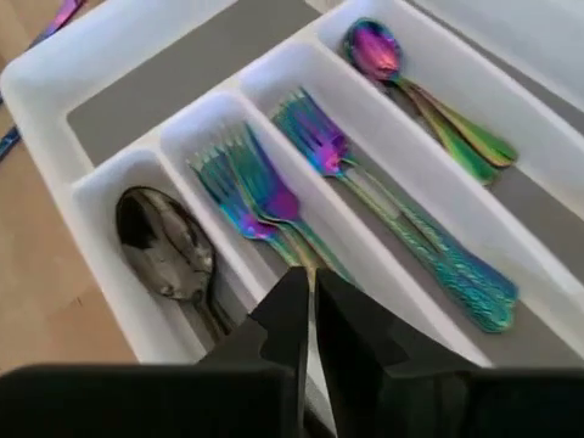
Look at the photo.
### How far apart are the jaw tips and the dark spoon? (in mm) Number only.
126

